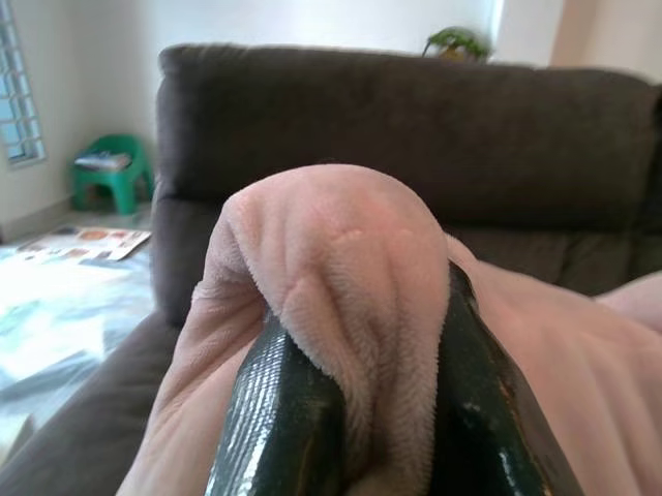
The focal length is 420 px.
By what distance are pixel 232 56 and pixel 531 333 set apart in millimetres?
582

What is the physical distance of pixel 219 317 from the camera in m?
0.104

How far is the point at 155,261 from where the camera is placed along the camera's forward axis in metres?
0.610

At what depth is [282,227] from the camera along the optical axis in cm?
6.7

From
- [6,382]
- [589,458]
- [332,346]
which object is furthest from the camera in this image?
[6,382]

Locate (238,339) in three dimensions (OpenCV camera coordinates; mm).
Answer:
(-25, 24, 105)

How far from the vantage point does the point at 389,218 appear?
0.066 metres

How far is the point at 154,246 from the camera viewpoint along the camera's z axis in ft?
2.015

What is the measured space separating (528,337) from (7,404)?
58.67 inches

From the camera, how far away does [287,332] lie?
0.060 meters

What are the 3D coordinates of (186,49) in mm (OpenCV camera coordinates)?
(-218, -284, 607)

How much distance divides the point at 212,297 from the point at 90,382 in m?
0.518

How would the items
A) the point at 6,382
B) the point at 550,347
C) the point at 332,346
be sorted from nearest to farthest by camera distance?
1. the point at 332,346
2. the point at 550,347
3. the point at 6,382

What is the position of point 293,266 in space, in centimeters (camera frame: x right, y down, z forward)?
(-0.6, 0.3, 6.1)

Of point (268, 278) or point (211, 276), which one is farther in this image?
point (211, 276)

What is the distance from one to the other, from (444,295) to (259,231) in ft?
0.104

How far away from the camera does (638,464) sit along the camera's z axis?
8.8 cm

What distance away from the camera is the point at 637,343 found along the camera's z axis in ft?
0.362

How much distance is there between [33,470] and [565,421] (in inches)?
18.99

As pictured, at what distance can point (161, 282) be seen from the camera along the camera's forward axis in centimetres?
60.3

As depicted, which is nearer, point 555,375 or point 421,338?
point 421,338

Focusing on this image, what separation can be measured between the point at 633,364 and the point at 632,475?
2.8 cm
